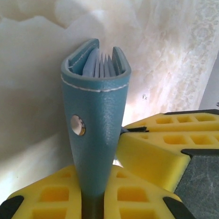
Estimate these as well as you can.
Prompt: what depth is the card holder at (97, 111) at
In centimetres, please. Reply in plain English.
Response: The range from the camera to the card holder at (97, 111) is 5.5 cm.

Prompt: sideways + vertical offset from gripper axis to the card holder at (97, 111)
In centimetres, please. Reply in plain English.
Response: For a straight-on approach to the card holder at (97, 111), shift the end effector 0.1 cm to the right and 4.7 cm up.

